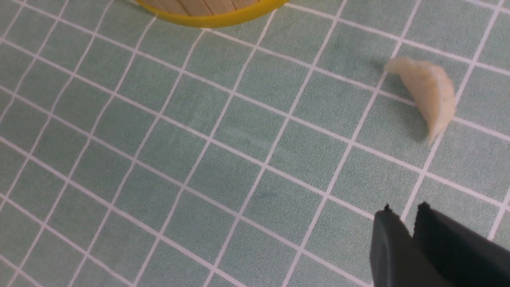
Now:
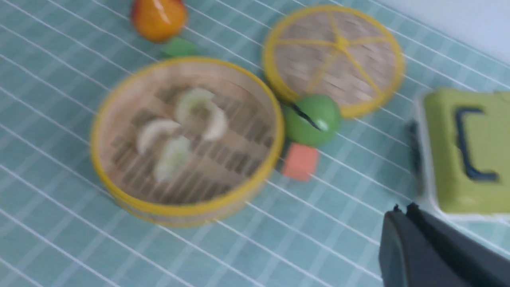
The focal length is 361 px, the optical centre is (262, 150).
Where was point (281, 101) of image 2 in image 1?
out of view
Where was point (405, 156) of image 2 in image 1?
out of view
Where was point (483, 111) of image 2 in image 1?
out of view
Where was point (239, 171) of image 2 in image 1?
out of view
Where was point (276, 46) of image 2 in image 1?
out of view
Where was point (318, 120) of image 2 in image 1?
out of view
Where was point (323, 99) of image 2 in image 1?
out of view
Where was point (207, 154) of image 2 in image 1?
out of view
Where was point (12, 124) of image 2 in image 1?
out of view
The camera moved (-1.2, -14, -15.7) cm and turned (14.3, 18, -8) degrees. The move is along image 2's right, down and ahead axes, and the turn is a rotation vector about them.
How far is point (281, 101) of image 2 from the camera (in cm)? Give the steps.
Match in image 1: out of view, so can't triangulate
Depth ≈ 54.7 cm
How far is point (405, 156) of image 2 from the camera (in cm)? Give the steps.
Match in image 1: out of view, so can't triangulate
Depth ≈ 52.6 cm
